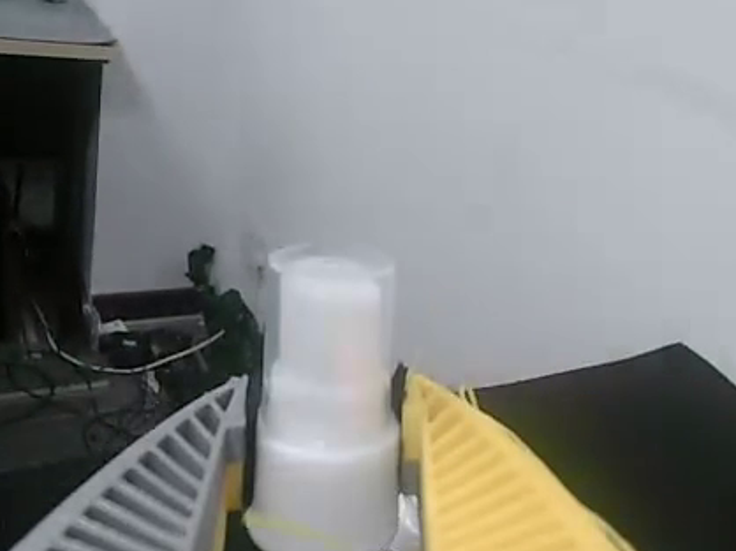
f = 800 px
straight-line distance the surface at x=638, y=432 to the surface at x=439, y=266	55.4 centimeters
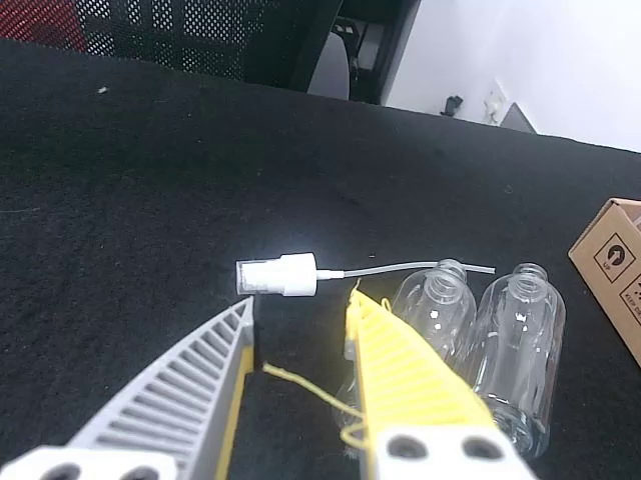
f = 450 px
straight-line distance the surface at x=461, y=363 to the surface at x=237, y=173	19.3 centimeters
